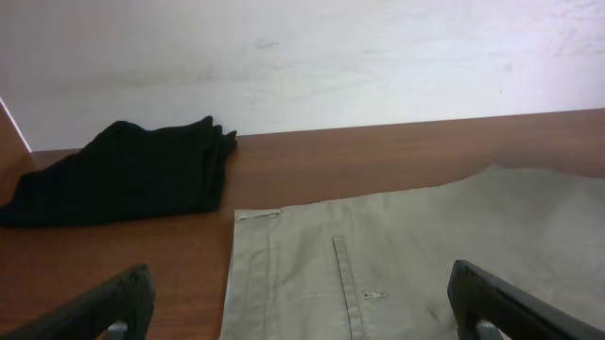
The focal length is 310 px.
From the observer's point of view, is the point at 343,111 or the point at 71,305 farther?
the point at 343,111

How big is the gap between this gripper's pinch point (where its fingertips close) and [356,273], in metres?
0.233

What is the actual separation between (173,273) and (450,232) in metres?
0.312

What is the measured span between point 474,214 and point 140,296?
0.383m

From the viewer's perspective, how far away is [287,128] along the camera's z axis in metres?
0.627

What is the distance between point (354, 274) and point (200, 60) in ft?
1.509

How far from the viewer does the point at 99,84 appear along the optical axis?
573 mm

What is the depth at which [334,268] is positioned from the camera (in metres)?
0.318

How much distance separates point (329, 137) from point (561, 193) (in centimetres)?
36.0

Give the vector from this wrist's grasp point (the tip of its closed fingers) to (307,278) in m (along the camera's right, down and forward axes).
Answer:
(0.005, 0.075, 0.214)

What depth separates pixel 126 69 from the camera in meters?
0.561

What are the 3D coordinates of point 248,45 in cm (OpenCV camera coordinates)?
(-10.0, -22.3, 54.6)

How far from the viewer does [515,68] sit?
0.579m

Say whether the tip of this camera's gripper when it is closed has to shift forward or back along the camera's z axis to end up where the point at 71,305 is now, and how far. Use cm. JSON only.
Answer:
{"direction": "back", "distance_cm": 2.8}

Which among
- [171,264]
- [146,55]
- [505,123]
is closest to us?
[171,264]

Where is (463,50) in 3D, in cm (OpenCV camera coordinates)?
(29.4, -22.2, 56.0)

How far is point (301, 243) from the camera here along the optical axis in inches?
13.88

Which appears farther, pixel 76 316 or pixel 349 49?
pixel 349 49

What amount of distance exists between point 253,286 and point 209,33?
43.9 cm

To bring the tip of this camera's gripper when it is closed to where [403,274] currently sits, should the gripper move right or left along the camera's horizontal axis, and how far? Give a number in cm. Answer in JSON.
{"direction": "right", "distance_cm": 9.9}

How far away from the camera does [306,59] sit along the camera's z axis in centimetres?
56.1

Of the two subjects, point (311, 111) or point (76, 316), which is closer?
point (76, 316)

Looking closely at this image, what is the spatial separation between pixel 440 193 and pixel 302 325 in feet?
0.854

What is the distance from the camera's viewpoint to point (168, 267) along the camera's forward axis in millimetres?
335

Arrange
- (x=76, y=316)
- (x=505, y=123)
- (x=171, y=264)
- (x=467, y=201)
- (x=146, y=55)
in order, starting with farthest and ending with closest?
(x=505, y=123) > (x=146, y=55) > (x=467, y=201) > (x=171, y=264) > (x=76, y=316)

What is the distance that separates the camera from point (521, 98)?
609mm

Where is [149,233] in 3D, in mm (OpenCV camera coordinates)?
(-196, 80, 388)
